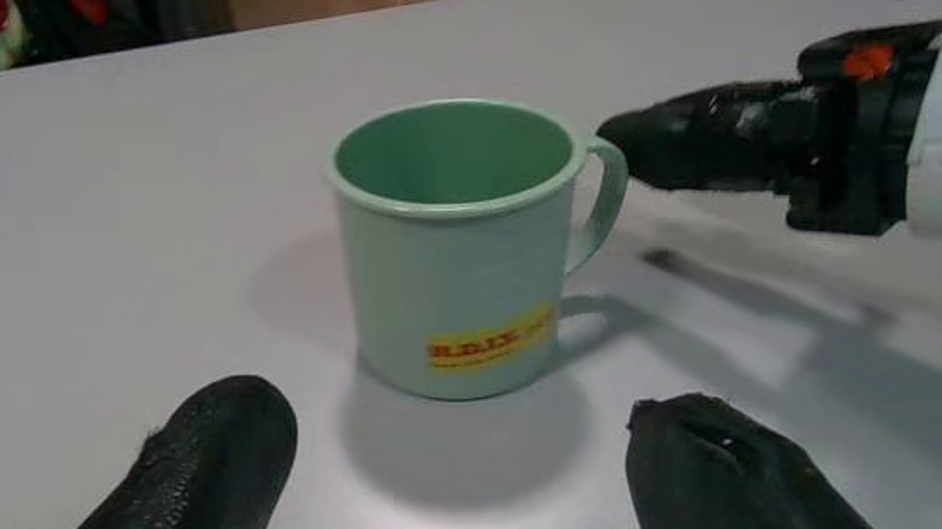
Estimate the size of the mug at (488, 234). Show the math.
Physical size ≈ 11.5 cm
Endpoints: (467, 99), (513, 390)
Size in pixels = sqrt((513 - 467)^2 + (390 - 99)^2) = 295 px
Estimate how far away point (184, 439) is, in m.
0.080
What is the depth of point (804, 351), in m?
0.282
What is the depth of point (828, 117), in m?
0.229
